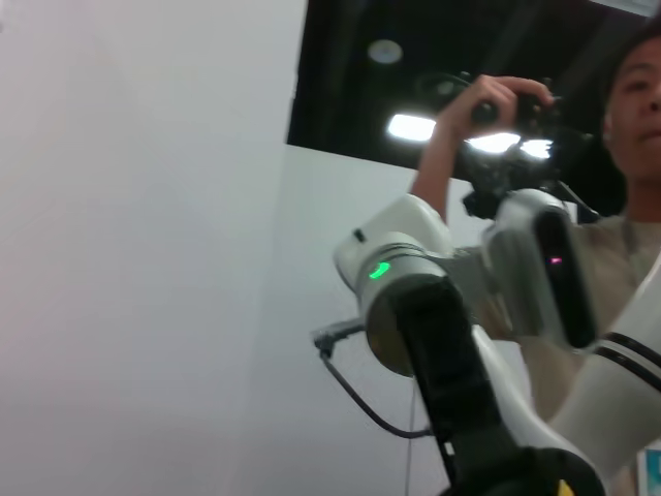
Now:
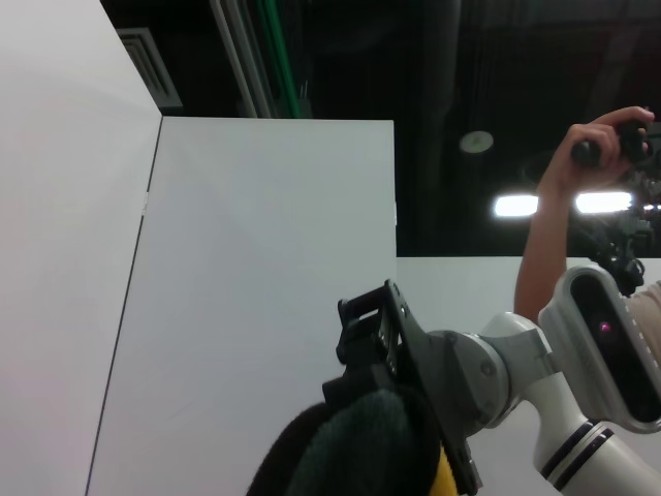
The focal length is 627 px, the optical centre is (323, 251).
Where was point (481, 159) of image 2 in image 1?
[387, 71]
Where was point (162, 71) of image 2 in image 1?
out of view
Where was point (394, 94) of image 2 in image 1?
out of view
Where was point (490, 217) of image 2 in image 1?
[384, 132]
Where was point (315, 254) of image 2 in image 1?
[202, 114]
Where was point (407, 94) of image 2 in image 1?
out of view
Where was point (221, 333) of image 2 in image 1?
[81, 180]
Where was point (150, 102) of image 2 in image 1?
out of view
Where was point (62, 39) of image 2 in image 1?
out of view
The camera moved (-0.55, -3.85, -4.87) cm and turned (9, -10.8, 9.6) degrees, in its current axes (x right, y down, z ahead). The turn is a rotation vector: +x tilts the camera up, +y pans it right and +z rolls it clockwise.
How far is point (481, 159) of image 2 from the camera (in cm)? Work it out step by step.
Match in image 1: (387, 71)
Lens distortion: small
Corrected for the turn = (387, 71) rotated by (-9, 10.8, -9.6) degrees = (482, 152)
Disparity in y = 152 − 159 = -7 px, too small to triangulate
Depth by eye ≈ 374.4 cm
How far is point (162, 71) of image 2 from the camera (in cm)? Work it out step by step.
Match in image 1: out of view, so can't triangulate
Depth by eye ≈ 270.7 cm
